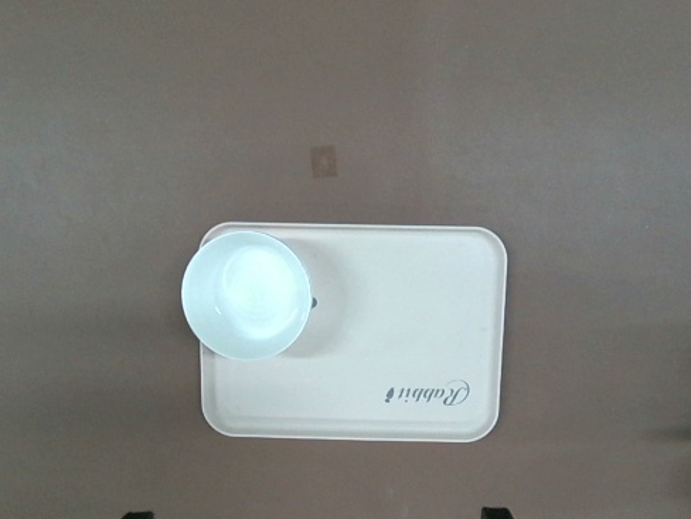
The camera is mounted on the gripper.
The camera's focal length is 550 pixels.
Width-wise, the white bowl at pixel column 245, row 285 comes in at 11.9 cm.
